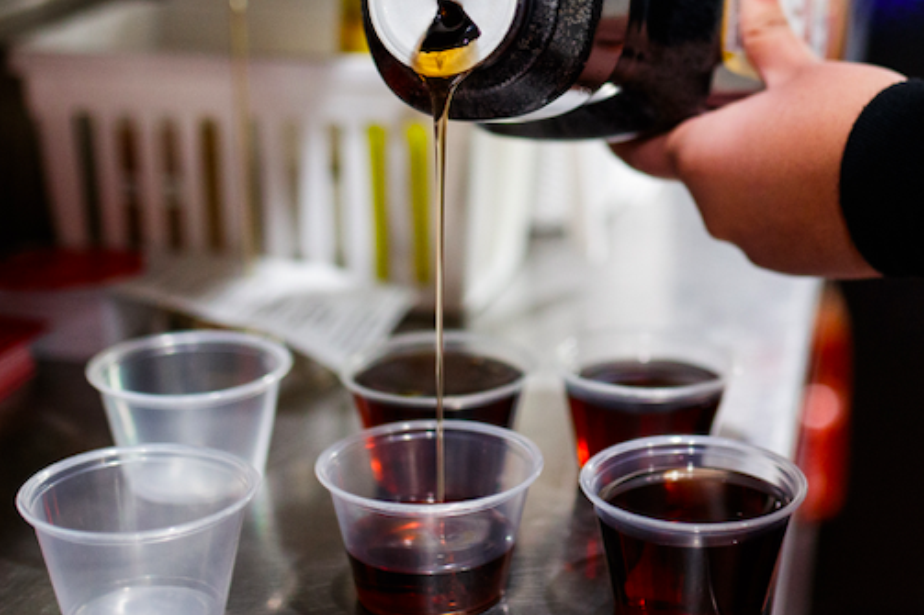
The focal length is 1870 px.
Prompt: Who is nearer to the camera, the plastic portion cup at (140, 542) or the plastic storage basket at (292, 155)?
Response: The plastic portion cup is nearer the lens.

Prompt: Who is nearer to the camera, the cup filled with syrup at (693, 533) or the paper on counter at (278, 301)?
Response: The cup filled with syrup is nearer the lens.

